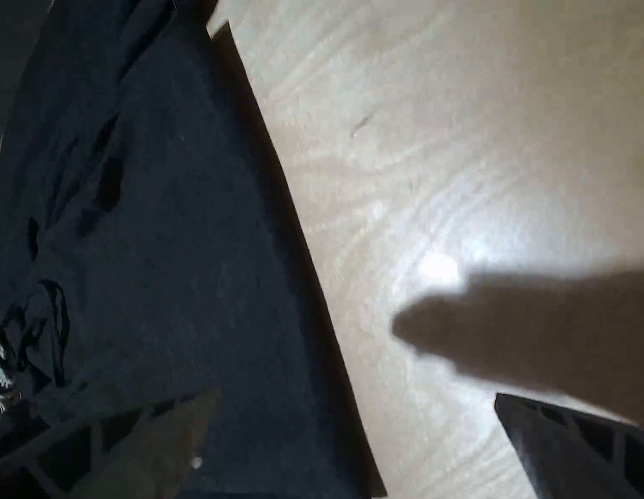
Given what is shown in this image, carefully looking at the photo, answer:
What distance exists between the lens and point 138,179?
9.73 inches

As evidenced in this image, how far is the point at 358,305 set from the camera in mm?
172

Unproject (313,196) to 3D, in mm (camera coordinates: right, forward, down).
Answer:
(-4, 186, -24)

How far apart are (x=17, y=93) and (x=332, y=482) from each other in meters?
0.486

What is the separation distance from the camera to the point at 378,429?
166mm

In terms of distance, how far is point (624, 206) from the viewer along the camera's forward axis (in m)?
0.110

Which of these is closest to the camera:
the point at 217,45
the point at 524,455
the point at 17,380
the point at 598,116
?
the point at 524,455

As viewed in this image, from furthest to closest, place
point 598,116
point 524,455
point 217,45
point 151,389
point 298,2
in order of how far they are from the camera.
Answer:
point 151,389 → point 217,45 → point 298,2 → point 598,116 → point 524,455

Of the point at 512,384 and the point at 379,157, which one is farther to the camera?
the point at 379,157

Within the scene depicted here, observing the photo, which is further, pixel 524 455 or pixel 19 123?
pixel 19 123

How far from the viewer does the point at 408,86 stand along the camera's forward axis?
0.156 meters

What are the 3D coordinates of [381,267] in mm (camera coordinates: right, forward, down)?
(23, 164, 7)

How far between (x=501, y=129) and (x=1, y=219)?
55.4cm

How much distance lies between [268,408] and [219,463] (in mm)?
49

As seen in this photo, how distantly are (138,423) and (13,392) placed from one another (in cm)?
59.0

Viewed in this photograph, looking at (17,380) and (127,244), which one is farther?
(17,380)

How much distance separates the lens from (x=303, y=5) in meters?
0.189

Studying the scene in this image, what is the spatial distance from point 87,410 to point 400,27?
356 mm

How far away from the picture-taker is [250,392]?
20.4 cm

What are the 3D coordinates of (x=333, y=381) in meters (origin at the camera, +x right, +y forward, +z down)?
(0.004, 0.173, 0.056)

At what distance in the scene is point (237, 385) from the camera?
0.697ft

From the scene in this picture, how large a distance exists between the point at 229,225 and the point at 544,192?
0.464 ft

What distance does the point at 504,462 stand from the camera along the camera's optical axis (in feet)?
0.434
